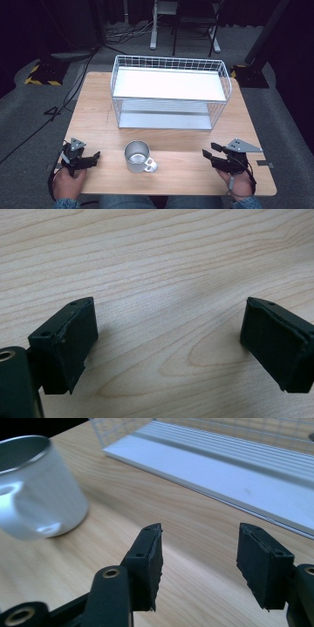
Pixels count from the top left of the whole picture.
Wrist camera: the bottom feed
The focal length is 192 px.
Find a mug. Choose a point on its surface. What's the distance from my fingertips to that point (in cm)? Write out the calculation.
Where the fingertips would meet: at (199, 534), depth ≈ 11.2 cm
Mug: at (34, 488), depth ≈ 19.8 cm
Forward = object depth - fingertip depth = 19.8 - 11.2 = 8.6 cm
Right of the fingertips ≈ -16.4 cm
Down from the fingertips ≈ -4.3 cm
Total distance = √(forward² + right² + down²) = √(8.6² + (-16.4)² + (-4.3)²) = 19.0 cm
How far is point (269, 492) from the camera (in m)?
0.26
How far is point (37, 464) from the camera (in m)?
0.19
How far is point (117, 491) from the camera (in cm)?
30.9
